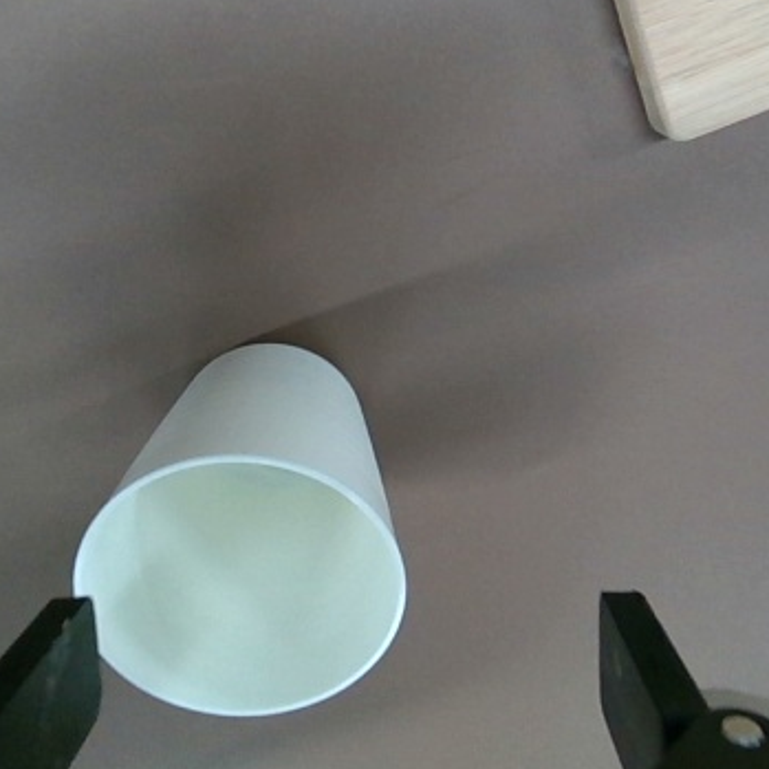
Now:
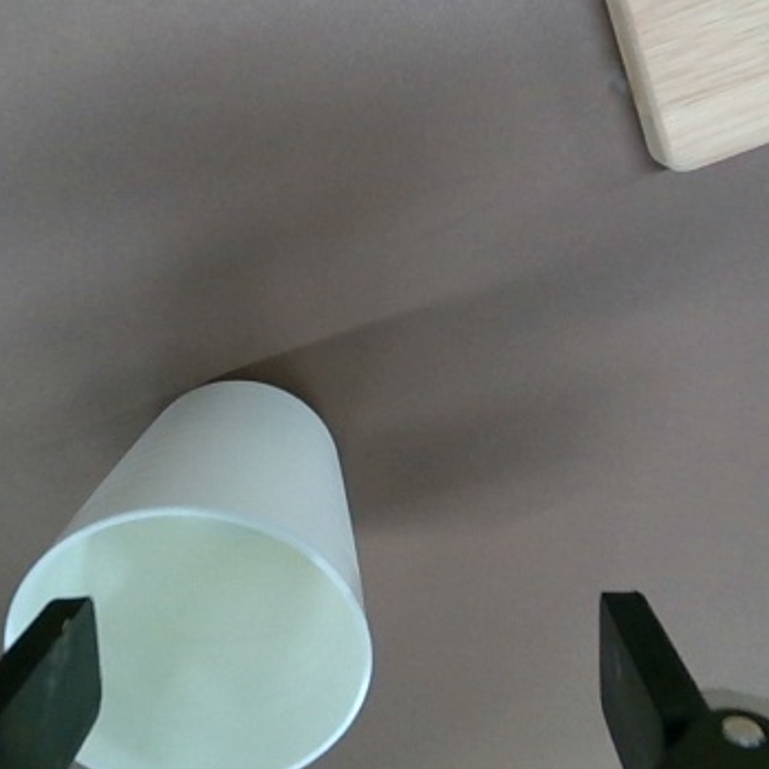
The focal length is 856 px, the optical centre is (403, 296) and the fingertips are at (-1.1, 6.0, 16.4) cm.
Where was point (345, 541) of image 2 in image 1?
[375, 486]
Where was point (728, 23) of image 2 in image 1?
[723, 1]
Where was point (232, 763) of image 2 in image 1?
[280, 687]
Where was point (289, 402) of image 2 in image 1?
[316, 362]
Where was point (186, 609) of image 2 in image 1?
[228, 554]
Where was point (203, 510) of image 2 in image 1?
[244, 458]
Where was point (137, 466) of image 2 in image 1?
[178, 425]
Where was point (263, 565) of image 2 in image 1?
[295, 513]
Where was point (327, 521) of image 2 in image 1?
[357, 469]
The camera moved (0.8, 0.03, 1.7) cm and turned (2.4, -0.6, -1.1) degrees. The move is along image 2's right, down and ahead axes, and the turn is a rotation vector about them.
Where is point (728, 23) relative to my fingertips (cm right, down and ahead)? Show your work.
Match in image 1: (723, 1)
Lens distortion: small
Without the rotation = (723, 1) rotated by (-2.4, 0.6, 1.1) degrees = (734, 46)
Shift in y = 46 - 23 = 23 px
Pixels from centre = 46 - 296 = -250 px
Depth = (focal length × move down - pixels from centre × move ahead) / shift = (856 × 0.03 - (-250) × 1.7) / 23 = (25.68 - (-425)) / 23 = 450.68 / 23 = 19.6 cm
Right of the camera = (x - centre x) × depth / focal length = (728 - 403) × 19.6 / 856 = 7.4 cm
Down from the camera = (y - centre y) × depth / focal length = (23 - 296) × 19.6 / 856 = -6.3 cm
Offset = (right, down, depth) - fingertips = (7.4, -6.3, 19.6) - (-1.1, 6.0, 16.4) = (8.5, -12.3, 3.2) cm
Between the fingers? no
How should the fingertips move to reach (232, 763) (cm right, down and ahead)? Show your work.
Match in image 1: (280, 687)
Lens distortion: small
Without the rotation = (280, 687) rotated by (-2.4, 0.6, 1.1) degrees = (279, 728)
Shift in x = 279 - 232 = 47 px
Pixels from centre = 279 - 403 = -124 px
Depth = (focal length × move right - pixels from centre × move ahead) / shift = (856 × 0.8 - (-124) × 1.7) / 47 = (684.8 - (-210.8)) / 47 = 895.6 / 47 = 19.1 cm
Right of the camera = (x - centre x) × depth / focal length = (232 - 403) × 19.1 / 856 = -3.8 cm
Down from the camera = (y - centre y) × depth / focal length = (763 - 296) × 19.1 / 856 = 10.4 cm
Offset = (right, down, depth) - fingertips = (-3.8, 10.4, 19.1) - (-1.1, 6.0, 16.4) = (-2.7, 4.4, 2.7) cm
Between the fingers? no
